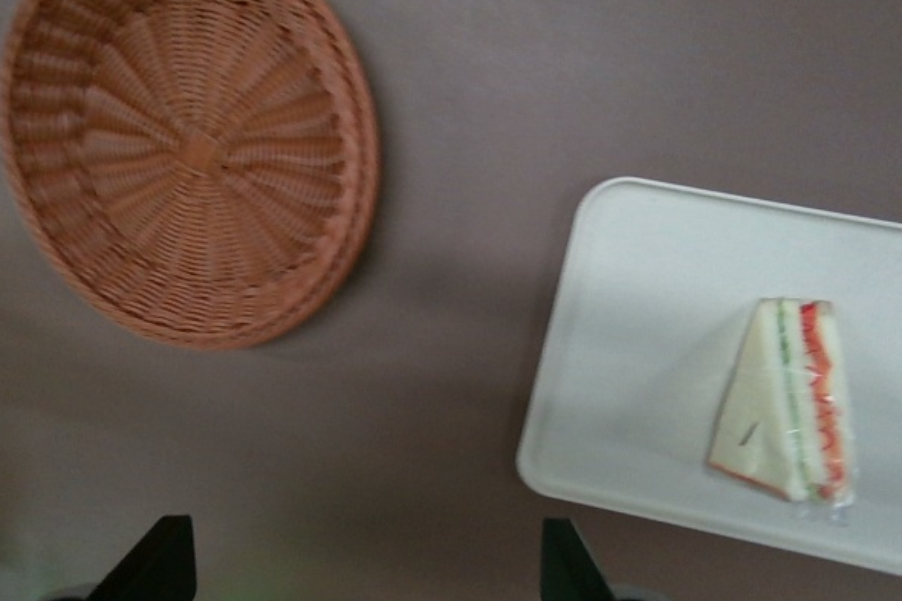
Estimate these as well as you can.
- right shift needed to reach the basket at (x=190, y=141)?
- No.
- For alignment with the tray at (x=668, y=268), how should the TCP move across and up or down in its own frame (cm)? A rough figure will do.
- 20 cm to the right, then 5 cm up.
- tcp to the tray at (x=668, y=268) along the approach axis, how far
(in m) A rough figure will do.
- 0.29 m.
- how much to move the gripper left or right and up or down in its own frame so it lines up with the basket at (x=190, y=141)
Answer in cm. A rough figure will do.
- 16 cm to the left, then 15 cm up.
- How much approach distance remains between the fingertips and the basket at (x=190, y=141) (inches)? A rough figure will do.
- 13 in.
